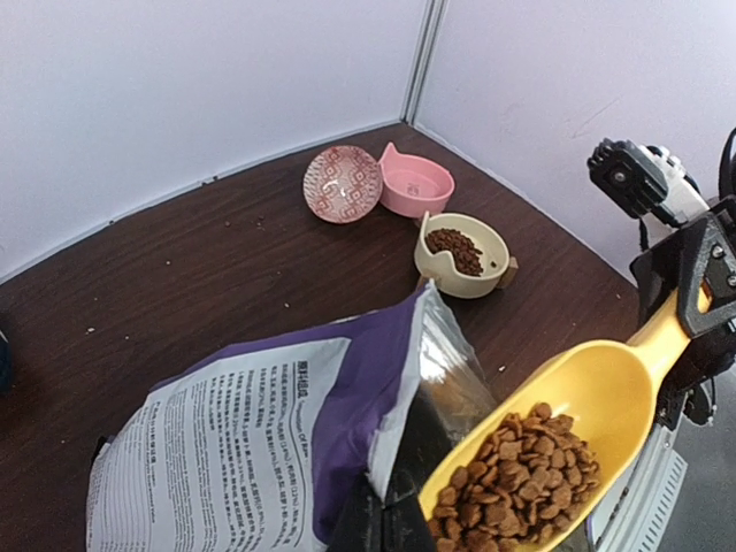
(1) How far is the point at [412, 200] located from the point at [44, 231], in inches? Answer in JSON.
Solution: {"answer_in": 22.3}
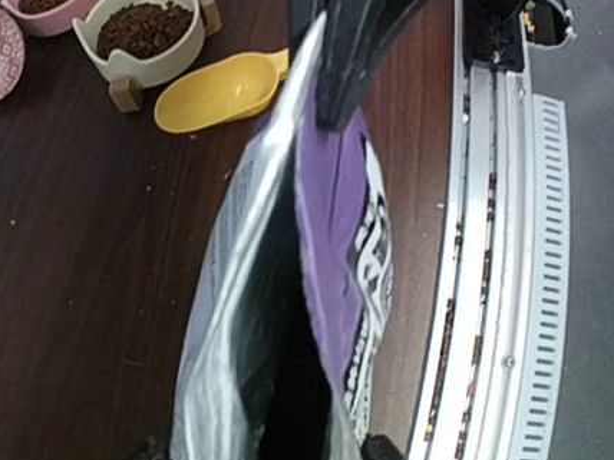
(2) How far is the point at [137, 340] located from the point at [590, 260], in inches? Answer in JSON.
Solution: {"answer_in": 16.8}
